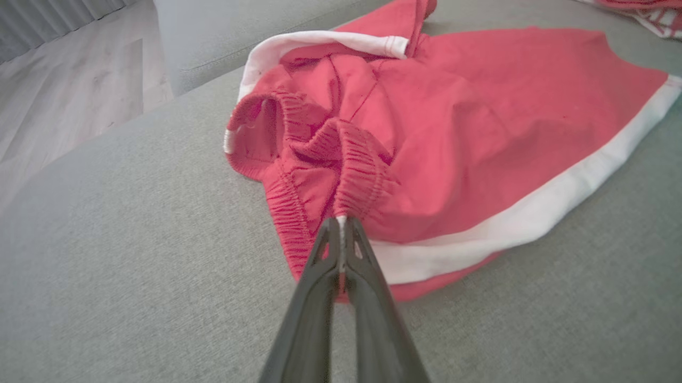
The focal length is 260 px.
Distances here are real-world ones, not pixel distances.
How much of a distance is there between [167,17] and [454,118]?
32.07 inches

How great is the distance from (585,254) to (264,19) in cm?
58.1

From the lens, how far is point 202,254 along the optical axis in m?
0.17

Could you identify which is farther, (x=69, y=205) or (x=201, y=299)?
(x=69, y=205)

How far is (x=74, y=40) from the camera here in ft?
6.92

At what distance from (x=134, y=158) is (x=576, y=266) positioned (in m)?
0.36

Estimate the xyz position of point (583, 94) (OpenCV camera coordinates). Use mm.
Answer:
(176, -79, 180)

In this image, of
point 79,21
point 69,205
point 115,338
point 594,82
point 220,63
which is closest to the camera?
point 115,338

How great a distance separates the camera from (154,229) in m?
0.19

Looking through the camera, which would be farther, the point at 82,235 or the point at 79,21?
the point at 79,21

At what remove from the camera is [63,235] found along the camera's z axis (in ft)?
0.69

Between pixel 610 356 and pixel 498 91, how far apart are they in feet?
0.59

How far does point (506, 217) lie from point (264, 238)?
14.7cm

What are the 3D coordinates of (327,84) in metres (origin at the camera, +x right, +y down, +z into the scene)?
(-0.010, -0.097, 0.211)

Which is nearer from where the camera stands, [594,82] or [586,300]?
[586,300]

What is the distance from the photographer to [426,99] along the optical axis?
0.620 feet

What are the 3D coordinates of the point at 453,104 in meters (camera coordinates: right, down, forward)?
(0.074, -0.066, 0.171)

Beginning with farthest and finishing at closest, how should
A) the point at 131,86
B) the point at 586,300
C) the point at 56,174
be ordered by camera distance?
the point at 131,86 > the point at 56,174 > the point at 586,300

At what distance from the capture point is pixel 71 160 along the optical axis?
28.8 centimetres

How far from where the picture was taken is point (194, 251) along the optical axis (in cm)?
17.2

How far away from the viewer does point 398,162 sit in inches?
5.90

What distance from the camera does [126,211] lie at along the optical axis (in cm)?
20.7
